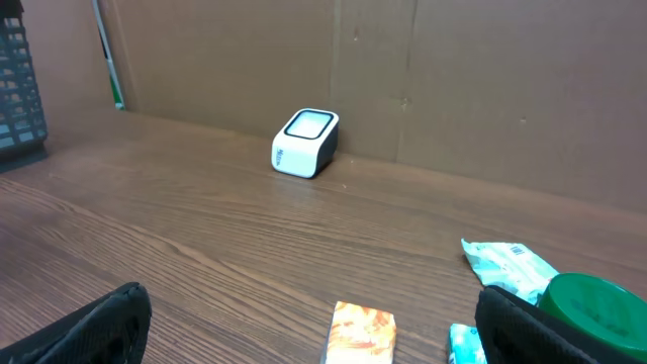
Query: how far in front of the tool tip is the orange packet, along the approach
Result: 12.3 centimeters
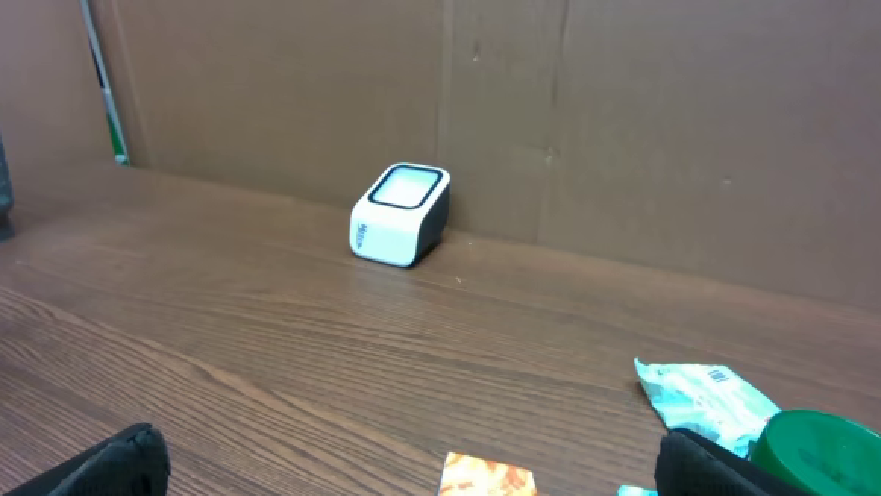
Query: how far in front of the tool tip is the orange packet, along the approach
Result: 12.2 centimeters
